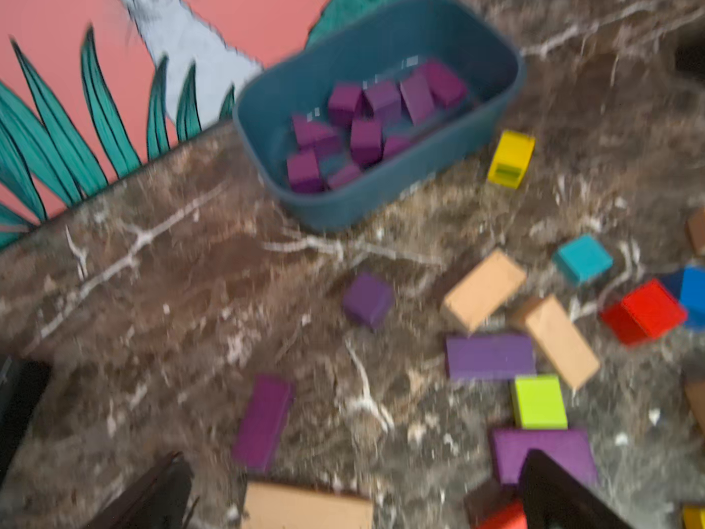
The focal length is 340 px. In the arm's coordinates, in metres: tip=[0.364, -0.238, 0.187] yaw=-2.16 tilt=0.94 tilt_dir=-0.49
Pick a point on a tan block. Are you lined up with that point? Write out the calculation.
Tan block: pixel (541, 317)
Going straight down, the gripper lands at: (384, 459)
Error right in the picture: about 0.119 m
Error up in the picture: about 0.085 m
Picture right, in the arm's axes = (cos(yaw), sin(yaw)) = (cos(-2.16), sin(-2.16)) = (-0.556, -0.831)
Picture up, in the arm's axes = (-sin(yaw), cos(yaw)) = (0.831, -0.556)
Move = error right * picture right + error up * picture up = 0.119 * (-0.556, -0.831) + 0.085 * (0.831, -0.556) = (0.004, -0.146) m
Target = tip + move = (0.364, -0.238) + (0.004, -0.146) = (0.368, -0.384) m
Length of the move = sqrt(0.004^2 + (-0.146)^2) = 0.146 m
Lined up (within 0.02 m)? 0.146 >= 0.02, so no
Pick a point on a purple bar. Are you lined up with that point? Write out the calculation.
Purple bar: pixel (265, 418)
Going straight down, the gripper lands at: (384, 459)
Error right in the picture: about -0.087 m
Error up in the picture: about 0.026 m
Picture right, in the arm's axes = (cos(yaw), sin(yaw)) = (cos(-2.16), sin(-2.16)) = (-0.556, -0.831)
Picture up, in the arm's axes = (-sin(yaw), cos(yaw)) = (0.831, -0.556)
Move = error right * picture right + error up * picture up = -0.087 * (-0.556, -0.831) + 0.026 * (0.831, -0.556) = (0.070, 0.058) m
Target = tip + move = (0.364, -0.238) + (0.070, 0.058) = (0.434, -0.180) m
Length of the move = sqrt(0.070^2 + 0.058^2) = 0.091 m
Lined up (within 0.02 m)? 0.091 >= 0.02, so no
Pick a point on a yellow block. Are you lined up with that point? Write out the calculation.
Yellow block: pixel (514, 150)
Going straight down, the gripper lands at: (384, 459)
Error right in the picture: about 0.126 m
Error up in the picture: about 0.225 m
Picture right, in the arm's axes = (cos(yaw), sin(yaw)) = (cos(-2.16), sin(-2.16)) = (-0.556, -0.831)
Picture up, in the arm's axes = (-sin(yaw), cos(yaw)) = (0.831, -0.556)
Move = error right * picture right + error up * picture up = 0.126 * (-0.556, -0.831) + 0.225 * (0.831, -0.556) = (0.117, -0.230) m
Target = tip + move = (0.364, -0.238) + (0.117, -0.230) = (0.481, -0.468) m
Length of the move = sqrt(0.117^2 + (-0.230)^2) = 0.258 m
Lined up (within 0.02 m)? 0.258 >= 0.02, so no
